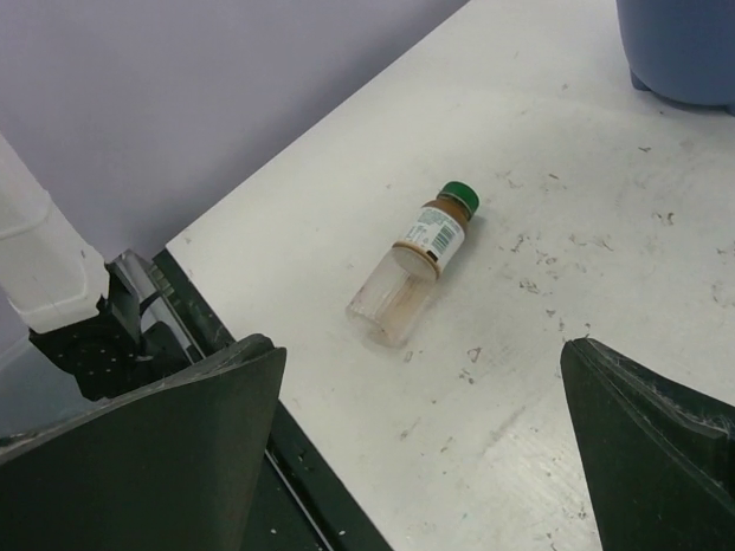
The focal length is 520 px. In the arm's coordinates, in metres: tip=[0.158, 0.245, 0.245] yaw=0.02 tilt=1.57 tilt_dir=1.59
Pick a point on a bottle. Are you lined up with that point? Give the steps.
Bottle: pixel (387, 304)
Where the gripper would land if lowered straight down: (555, 541)
Gap right in the picture ≈ -0.118 m
Gap up in the picture ≈ 0.203 m
Picture right, in the arm's axes = (cos(yaw), sin(yaw)) = (cos(0.02), sin(0.02)) = (1.000, 0.020)
Picture up, in the arm's axes = (-sin(yaw), cos(yaw)) = (-0.020, 1.000)
Move = gap right × picture right + gap up × picture up = -0.118 × (1.000, 0.020) + 0.203 × (-0.020, 1.000) = (-0.122, 0.201) m
New position = tip + move = (0.158, 0.245) + (-0.122, 0.201) = (0.036, 0.446) m
Distance to move = √((-0.122)² + 0.201²) = 0.235 m
Lined up (within 0.02 m)? 0.235 ≥ 0.02, so no
